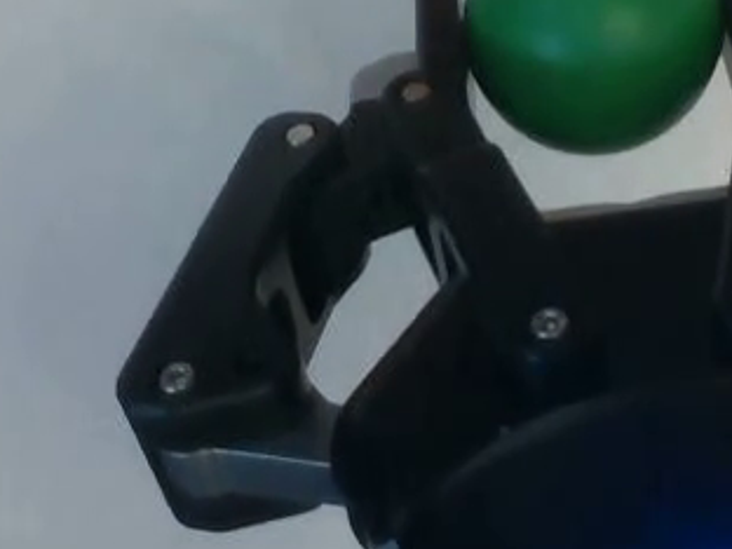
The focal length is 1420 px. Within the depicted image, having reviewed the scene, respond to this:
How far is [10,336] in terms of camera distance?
1.773ft

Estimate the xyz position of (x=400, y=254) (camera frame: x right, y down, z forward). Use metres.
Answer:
(0.012, -0.007, 0.494)

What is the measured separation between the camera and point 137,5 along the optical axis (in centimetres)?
44.1

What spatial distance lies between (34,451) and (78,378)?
4.8cm

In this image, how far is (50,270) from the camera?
1.694 feet

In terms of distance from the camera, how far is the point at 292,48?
0.445 meters

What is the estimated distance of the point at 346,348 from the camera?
526 mm

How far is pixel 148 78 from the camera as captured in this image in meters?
0.458

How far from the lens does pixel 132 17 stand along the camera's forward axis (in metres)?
0.443

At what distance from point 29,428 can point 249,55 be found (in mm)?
203

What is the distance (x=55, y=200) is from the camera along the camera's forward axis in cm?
49.5

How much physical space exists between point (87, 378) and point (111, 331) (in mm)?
28

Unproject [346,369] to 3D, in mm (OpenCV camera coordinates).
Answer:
(-7, 35, 532)
